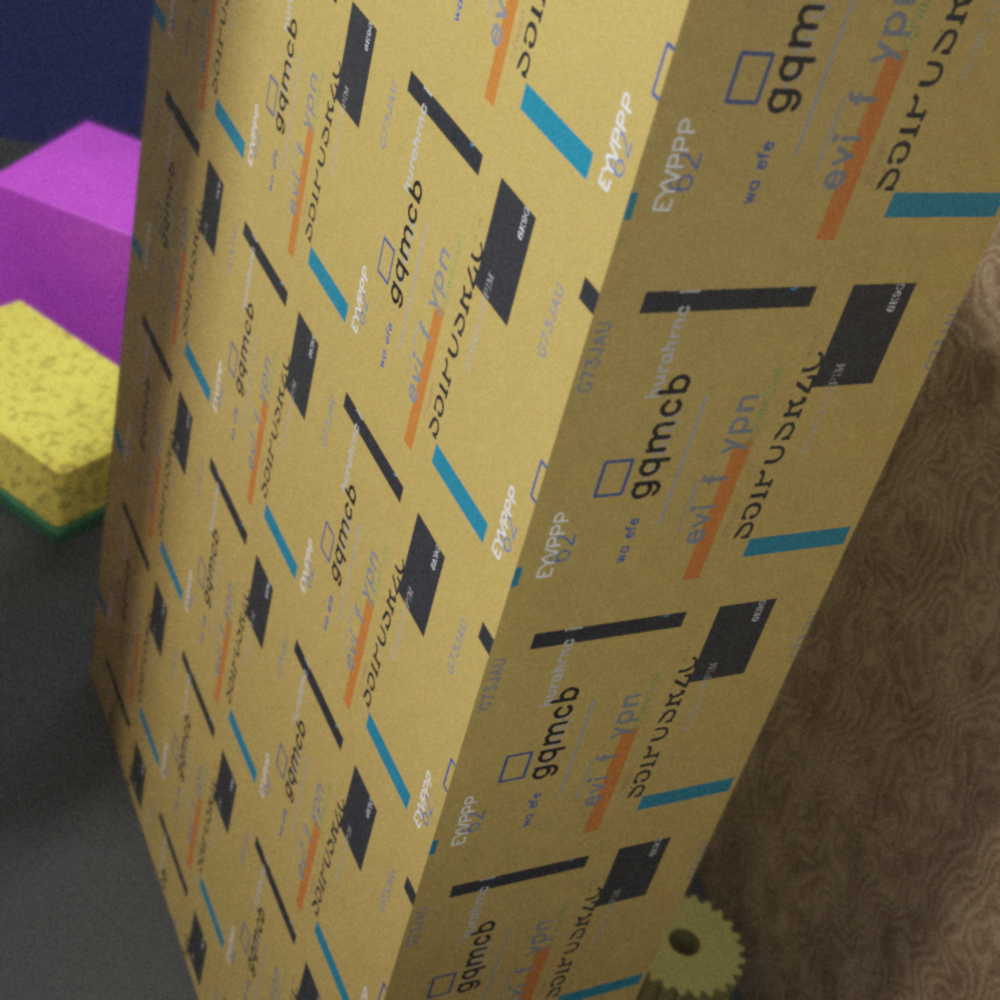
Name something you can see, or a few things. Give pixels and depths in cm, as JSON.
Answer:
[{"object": "sponge", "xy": [53, 425], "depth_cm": 50.1}]

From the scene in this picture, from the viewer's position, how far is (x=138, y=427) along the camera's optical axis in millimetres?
387

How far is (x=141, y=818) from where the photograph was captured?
421mm

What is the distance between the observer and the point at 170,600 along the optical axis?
14.75 inches

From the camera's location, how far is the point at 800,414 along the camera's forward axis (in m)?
0.217

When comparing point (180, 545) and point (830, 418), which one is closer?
point (830, 418)

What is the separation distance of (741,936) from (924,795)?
0.334 ft

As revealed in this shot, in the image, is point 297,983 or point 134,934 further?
point 134,934

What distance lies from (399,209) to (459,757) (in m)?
0.084

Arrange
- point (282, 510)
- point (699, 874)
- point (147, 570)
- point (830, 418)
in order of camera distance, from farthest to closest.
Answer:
point (699, 874), point (147, 570), point (282, 510), point (830, 418)

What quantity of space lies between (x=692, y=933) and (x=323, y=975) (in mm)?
143

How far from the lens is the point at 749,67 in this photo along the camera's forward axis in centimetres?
17.5

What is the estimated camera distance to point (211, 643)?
1.138 ft

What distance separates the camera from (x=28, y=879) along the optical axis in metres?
0.402

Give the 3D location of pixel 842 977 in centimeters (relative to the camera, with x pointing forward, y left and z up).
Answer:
(37.4, -8.3, -11.5)

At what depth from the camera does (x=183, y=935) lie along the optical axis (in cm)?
39.2

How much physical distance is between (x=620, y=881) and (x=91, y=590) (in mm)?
263

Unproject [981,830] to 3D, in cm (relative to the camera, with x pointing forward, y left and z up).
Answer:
(32.4, -10.1, -6.9)
